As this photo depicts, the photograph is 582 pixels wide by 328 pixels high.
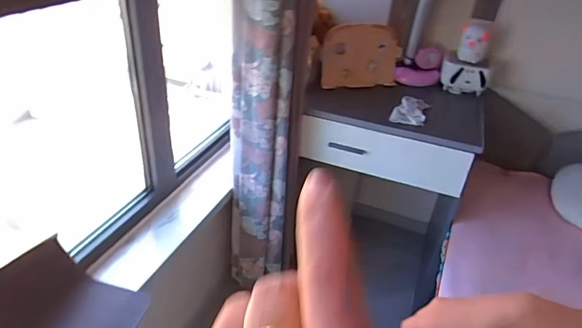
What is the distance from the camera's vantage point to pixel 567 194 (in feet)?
4.001

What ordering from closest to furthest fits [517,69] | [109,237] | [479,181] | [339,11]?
[109,237] → [517,69] → [479,181] → [339,11]

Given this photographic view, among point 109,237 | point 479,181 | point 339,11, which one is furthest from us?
point 339,11

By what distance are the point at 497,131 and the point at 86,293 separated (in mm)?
1233

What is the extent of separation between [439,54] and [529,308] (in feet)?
3.591

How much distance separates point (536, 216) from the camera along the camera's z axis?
1200 mm

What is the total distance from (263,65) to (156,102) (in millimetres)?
298

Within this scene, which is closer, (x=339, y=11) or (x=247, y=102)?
(x=247, y=102)

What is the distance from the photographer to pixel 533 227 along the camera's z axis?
46.44 inches

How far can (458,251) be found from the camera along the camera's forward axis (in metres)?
1.207

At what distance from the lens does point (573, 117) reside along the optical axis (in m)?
1.230

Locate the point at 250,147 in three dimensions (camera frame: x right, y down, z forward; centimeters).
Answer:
(-12.0, -4.8, 120.8)

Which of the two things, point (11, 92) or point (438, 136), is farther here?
point (11, 92)

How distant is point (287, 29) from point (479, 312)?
795mm

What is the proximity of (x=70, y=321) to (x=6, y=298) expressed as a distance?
13.3 cm

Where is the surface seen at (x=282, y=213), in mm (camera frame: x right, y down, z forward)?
(-29, 158, 1308)

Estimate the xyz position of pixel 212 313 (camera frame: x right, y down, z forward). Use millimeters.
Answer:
(-266, 501, 1388)

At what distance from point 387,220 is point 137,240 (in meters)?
1.041

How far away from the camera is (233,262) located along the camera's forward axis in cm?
148.1

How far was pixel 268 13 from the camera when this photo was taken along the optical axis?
998 millimetres

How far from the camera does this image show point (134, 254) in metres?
1.144

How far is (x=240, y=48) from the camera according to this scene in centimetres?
108.3

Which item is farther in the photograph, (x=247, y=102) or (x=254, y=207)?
(x=254, y=207)
